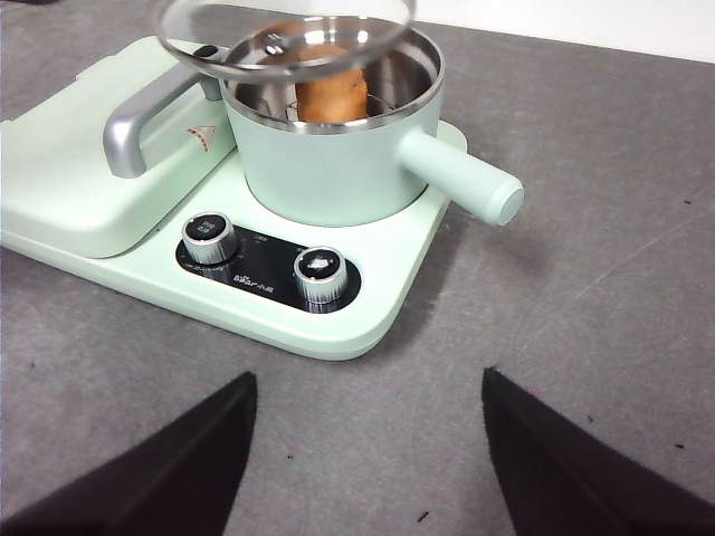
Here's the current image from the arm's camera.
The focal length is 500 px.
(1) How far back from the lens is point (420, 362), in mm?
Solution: 356 millimeters or so.
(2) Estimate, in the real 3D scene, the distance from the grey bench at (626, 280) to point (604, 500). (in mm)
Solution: About 373 millimeters, straight-line.
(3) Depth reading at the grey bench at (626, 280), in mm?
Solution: I'd estimate 399 millimeters.
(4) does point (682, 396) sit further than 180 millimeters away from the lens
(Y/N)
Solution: Y
